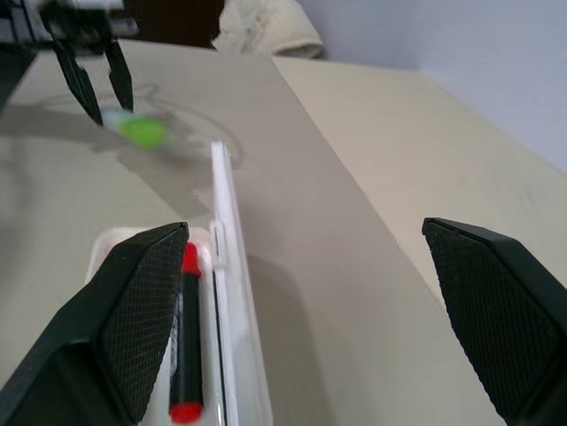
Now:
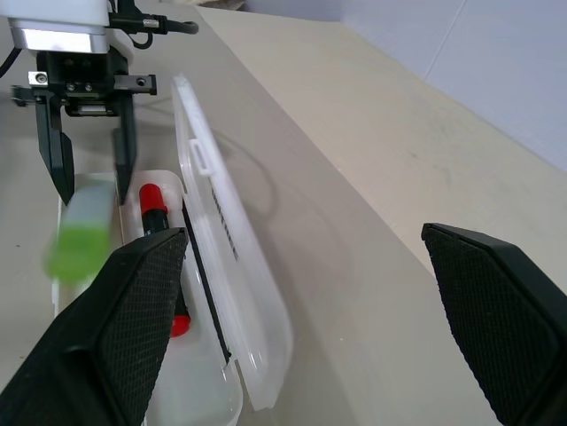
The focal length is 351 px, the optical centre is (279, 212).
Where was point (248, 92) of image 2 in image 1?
[307, 144]
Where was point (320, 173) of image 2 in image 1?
[370, 236]
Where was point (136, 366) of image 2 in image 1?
on the gripper
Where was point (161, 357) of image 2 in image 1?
on the gripper
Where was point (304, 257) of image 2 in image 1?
[337, 333]
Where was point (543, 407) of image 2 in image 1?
on the gripper
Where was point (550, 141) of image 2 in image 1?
out of view
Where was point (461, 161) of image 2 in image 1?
[543, 233]
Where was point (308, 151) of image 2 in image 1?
[361, 210]
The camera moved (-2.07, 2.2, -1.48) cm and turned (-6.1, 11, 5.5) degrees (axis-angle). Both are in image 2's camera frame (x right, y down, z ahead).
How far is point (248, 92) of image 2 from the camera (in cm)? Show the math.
Match in image 1: (307, 144)
Lens distortion: small
Corrected for the turn = (307, 144) rotated by (6.1, -11, -5.5) degrees = (231, 105)
Shift in x = 231 - 248 = -17 px
Pixels from centre = 231 - 279 = -48 px
Depth = (focal length * move right - pixels from centre * move ahead) / shift = (351 * (-2.07) - (-48) * (-1.48)) / (-17) = (-726.57 - 71.04) / (-17) = -797.61 / (-17) = 46.9 cm
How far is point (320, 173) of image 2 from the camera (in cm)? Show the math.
Match in image 1: (370, 236)
Lens distortion: small
Corrected for the turn = (370, 236) rotated by (6.1, -11, -5.5) degrees = (301, 193)
Shift in y = 193 - 173 = 20 px
Pixels from centre = 193 - 212 = -19 px
Depth = (focal length * move down - pixels from centre * move ahead) / shift = (351 * 2.2 - (-19) * (-1.48)) / 20 = (772.2 - 28.12) / 20 = 744.08 / 20 = 37.2 cm
